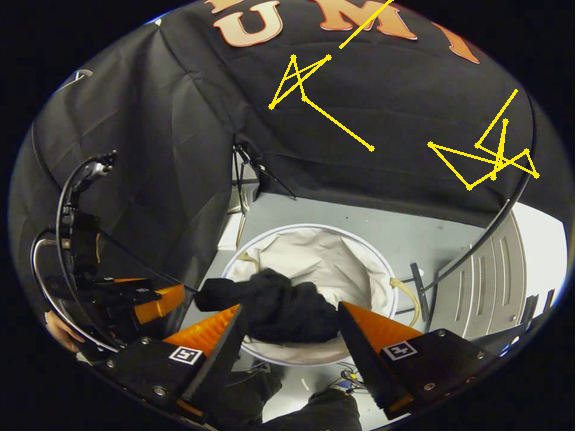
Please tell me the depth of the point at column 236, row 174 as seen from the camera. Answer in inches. 41.9 inches.
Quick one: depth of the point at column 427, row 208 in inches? 32.9 inches.
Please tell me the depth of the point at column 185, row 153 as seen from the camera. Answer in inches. 32.7 inches.
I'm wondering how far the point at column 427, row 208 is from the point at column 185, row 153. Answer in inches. 51.7 inches.
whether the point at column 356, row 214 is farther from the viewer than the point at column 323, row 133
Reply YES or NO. YES.
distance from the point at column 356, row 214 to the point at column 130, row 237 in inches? 45.8 inches.
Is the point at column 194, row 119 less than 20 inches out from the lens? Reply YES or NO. NO.
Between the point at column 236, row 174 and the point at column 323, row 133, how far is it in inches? 22.1 inches.
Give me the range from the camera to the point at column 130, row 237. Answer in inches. 26.9 inches.
